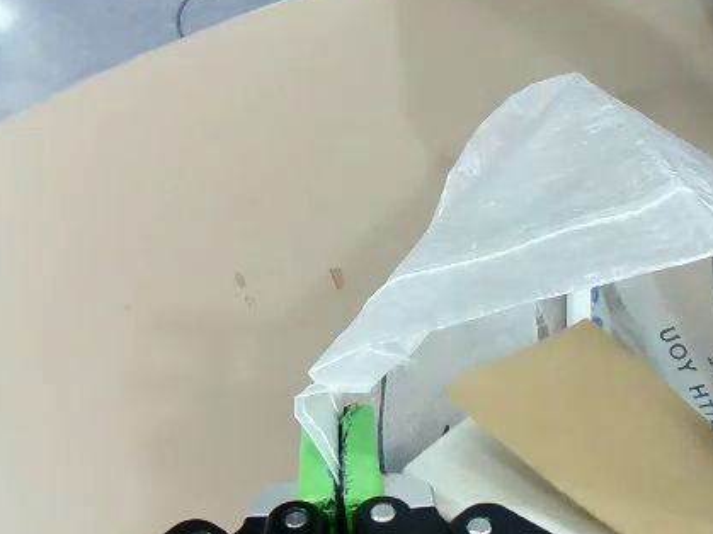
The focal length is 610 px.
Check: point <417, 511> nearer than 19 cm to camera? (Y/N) Y
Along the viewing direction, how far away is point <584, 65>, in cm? 38.2 cm from the camera.
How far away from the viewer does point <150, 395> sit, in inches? The camera is 14.1 in from point <150, 395>.
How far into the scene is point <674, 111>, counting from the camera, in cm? 37.6 cm, roughly.
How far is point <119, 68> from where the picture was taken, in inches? It's about 15.4 in away.
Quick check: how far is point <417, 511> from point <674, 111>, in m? It's about 0.371 m.
